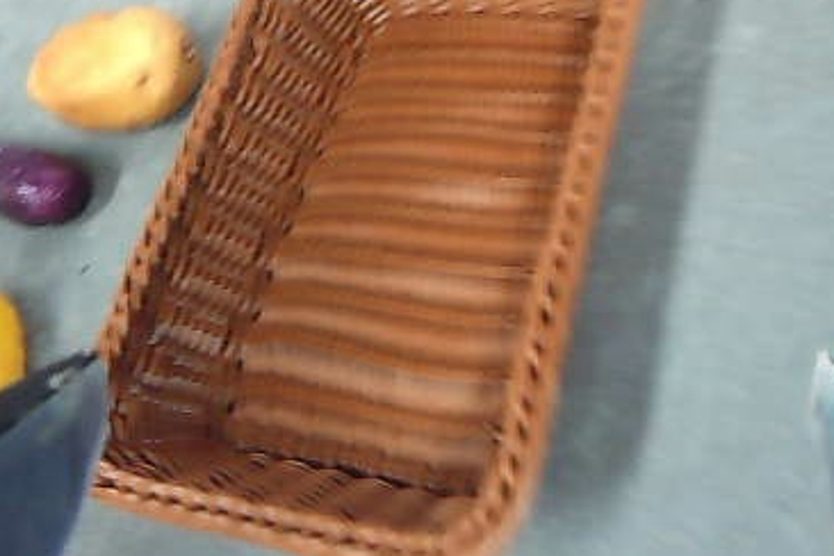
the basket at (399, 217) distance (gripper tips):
334 mm
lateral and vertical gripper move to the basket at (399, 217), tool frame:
left 37 mm, down 111 mm
